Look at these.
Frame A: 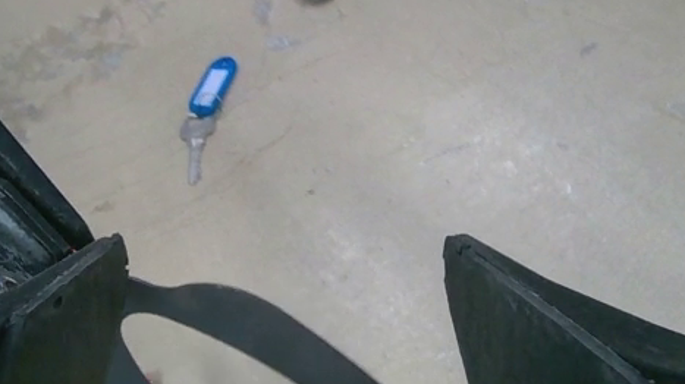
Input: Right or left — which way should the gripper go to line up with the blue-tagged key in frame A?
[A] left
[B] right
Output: A
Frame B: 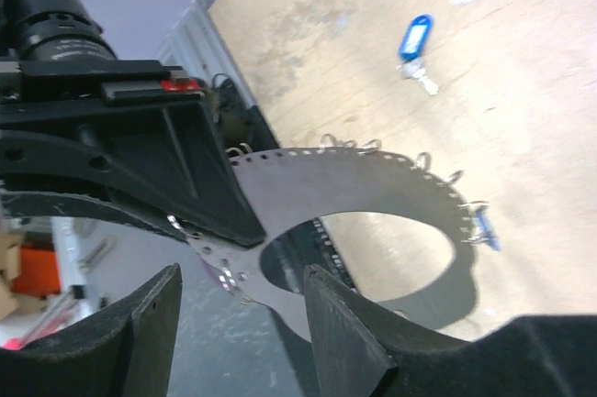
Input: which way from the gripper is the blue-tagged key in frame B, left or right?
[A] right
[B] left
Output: A
